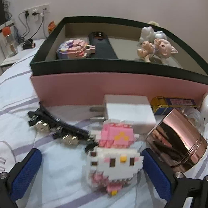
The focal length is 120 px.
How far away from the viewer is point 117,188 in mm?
77

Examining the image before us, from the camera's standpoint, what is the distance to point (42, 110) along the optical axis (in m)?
0.116

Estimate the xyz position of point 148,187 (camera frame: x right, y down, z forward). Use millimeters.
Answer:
(43, 74, 87)

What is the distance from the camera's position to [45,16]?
0.760 m

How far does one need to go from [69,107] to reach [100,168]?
0.081 m

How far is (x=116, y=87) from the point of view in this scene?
122mm

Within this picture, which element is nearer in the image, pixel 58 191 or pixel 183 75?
pixel 58 191

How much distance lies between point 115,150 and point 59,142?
5.6 cm

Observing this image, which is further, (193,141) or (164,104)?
(164,104)

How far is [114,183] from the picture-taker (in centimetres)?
7.7

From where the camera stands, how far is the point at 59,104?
131mm

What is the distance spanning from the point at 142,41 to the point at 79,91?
23.8 cm

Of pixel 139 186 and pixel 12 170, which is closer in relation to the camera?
pixel 12 170

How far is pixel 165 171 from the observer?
7.2 centimetres

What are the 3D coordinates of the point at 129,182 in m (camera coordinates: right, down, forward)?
(0.025, 0.068, 0.089)

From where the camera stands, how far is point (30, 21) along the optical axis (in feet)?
2.471

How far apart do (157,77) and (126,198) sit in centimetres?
11.7
